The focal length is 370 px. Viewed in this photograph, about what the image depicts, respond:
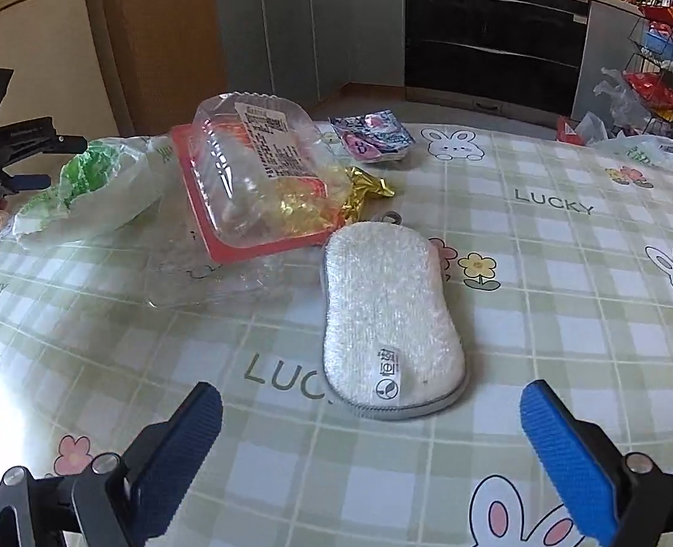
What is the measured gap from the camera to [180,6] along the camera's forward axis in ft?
2.297

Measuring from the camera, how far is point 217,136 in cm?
24.3

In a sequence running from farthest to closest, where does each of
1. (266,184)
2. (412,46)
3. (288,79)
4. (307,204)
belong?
(412,46) → (288,79) → (307,204) → (266,184)

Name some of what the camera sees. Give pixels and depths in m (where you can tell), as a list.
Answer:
- oven (494, 39): 1.452 m
- clear plastic food box (257, 173)

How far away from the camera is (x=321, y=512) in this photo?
0.546 feet

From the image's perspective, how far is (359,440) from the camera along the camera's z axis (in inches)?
7.66

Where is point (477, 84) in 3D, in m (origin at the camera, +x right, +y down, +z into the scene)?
(0.711, -0.993, 1.668)

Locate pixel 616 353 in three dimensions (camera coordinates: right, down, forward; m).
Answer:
(0.199, 0.057, 0.208)

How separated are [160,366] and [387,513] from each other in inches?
7.06

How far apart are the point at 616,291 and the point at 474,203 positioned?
161 millimetres

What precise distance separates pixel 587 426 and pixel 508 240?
0.254 meters

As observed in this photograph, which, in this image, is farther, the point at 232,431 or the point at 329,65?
the point at 329,65

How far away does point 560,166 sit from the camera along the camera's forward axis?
0.396 m

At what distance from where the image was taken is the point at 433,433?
0.193 meters

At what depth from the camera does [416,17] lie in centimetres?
153.4

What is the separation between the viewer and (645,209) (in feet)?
1.068

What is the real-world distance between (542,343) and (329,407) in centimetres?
14.9

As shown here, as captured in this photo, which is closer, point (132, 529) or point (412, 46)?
point (132, 529)
